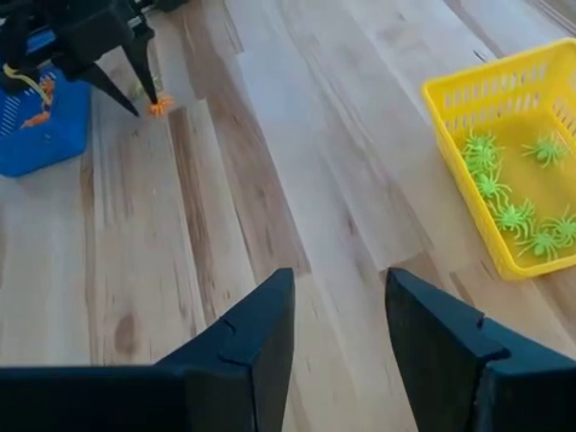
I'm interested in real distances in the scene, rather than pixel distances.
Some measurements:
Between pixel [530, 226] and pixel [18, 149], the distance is 45.3 centimetres.
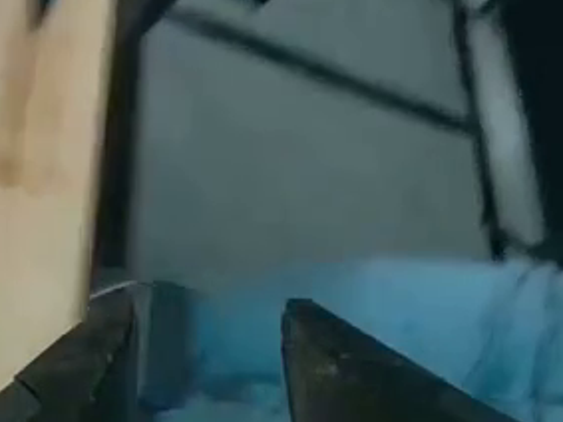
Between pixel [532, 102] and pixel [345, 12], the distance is 92.8 centimetres.
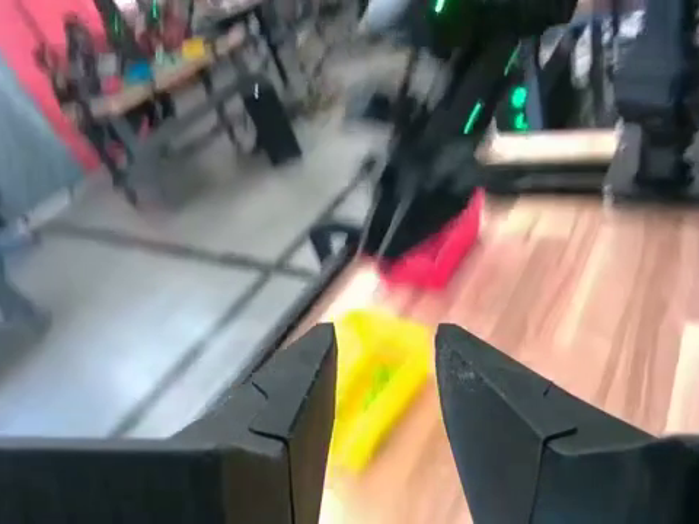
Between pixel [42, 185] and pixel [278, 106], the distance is 257.1 centimetres.
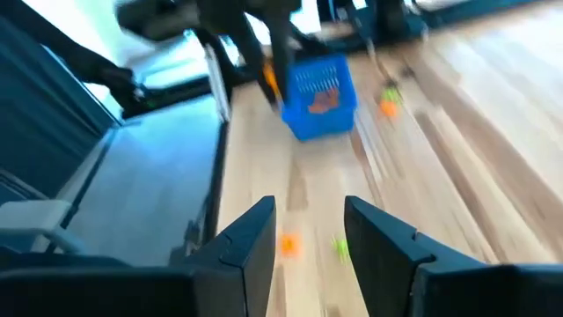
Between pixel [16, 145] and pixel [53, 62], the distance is 64.2 centimetres.
